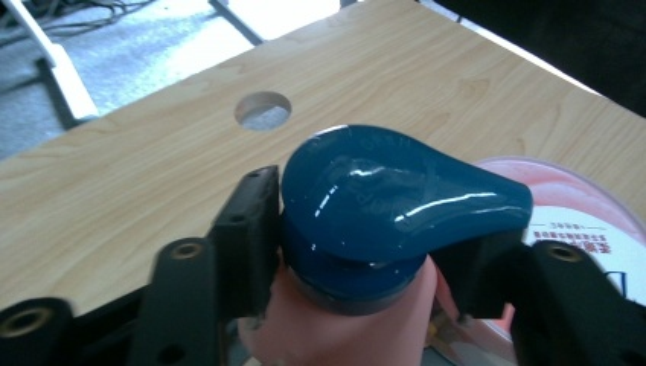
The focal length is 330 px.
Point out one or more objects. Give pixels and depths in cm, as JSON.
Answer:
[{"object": "matt pink bottle", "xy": [335, 327], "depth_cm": 8.0}]

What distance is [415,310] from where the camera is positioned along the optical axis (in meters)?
0.092

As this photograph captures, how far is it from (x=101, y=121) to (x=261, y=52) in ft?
0.531

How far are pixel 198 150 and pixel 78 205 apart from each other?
9.2cm

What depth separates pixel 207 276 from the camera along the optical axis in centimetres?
6.2

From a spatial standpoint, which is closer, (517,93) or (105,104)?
(517,93)

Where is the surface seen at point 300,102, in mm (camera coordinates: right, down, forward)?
(-20, -72, 297)

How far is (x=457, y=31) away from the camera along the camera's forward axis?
1.187 feet

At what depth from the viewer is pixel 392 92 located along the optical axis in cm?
30.5

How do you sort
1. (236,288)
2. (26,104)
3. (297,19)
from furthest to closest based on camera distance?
(297,19) → (26,104) → (236,288)

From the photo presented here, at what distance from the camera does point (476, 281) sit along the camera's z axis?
0.249 feet

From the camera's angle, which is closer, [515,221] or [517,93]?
[515,221]

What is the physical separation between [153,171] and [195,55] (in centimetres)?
126.8

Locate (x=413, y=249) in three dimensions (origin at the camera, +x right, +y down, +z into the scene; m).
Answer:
(0.017, 0.012, 0.062)

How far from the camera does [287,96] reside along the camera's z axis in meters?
0.301

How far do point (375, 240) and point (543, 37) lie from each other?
1.266 meters

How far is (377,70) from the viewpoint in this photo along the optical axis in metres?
0.323

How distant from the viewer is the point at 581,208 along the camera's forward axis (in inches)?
5.92
